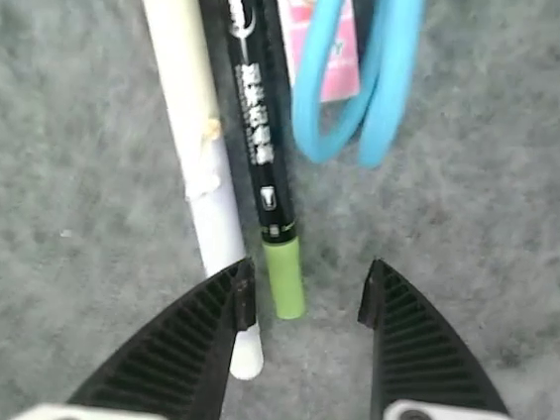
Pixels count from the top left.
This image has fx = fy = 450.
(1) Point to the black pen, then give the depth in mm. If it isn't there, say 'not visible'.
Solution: [261, 155], 119 millimetres
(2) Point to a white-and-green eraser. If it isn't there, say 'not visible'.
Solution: not visible
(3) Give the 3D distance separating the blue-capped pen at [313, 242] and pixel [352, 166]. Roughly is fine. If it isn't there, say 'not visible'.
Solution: not visible
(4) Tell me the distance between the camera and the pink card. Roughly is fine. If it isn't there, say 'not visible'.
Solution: roughly 108 millimetres
